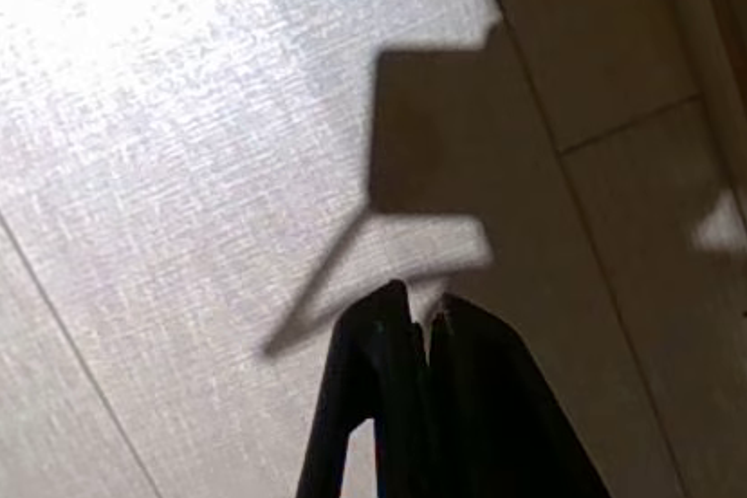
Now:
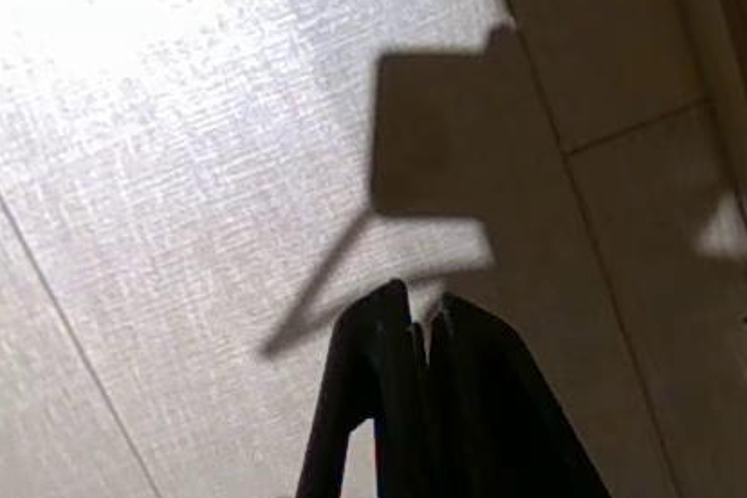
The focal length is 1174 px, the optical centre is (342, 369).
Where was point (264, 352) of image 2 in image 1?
[264, 357]
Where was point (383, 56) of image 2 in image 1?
[381, 54]
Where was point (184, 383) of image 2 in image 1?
[186, 391]
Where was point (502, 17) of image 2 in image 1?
[494, 16]
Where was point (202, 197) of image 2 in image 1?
[199, 205]
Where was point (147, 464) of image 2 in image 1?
[150, 473]
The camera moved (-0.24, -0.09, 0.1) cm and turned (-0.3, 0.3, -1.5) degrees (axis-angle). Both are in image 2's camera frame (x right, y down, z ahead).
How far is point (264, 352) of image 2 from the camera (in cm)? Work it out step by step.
Same point in image 1: (264, 357)
Lens distortion: small
Without the rotation = (264, 357) rotated by (0.3, -0.3, 1.5) degrees = (258, 349)
Disparity in x = 258 - 264 = -6 px, too small to triangulate
Depth by eye ~ 46.6 cm
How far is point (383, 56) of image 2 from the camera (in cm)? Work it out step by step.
Same point in image 1: (381, 54)
Lens distortion: small
Without the rotation = (381, 54) rotated by (0.3, -0.3, 1.5) degrees = (383, 49)
Disparity in y = 49 - 56 = -7 px, too small to triangulate
Depth by eye ~ 42.2 cm
